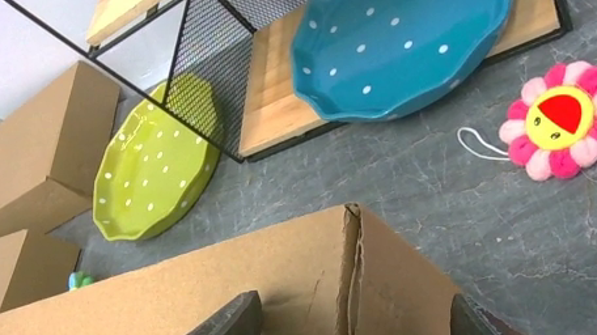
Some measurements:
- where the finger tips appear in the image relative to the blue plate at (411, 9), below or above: below
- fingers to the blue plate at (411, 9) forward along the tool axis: 30.5 cm
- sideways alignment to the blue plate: right 4.1 cm
